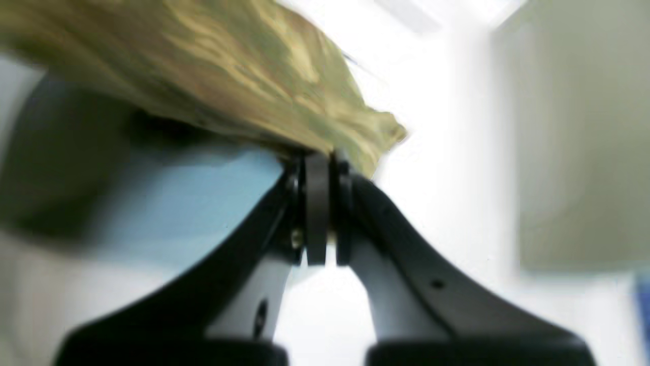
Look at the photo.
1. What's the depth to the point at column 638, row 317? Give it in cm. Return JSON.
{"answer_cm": 59.7}
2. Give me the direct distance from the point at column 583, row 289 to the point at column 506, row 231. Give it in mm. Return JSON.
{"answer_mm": 229}
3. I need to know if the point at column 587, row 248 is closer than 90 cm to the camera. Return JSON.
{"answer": true}
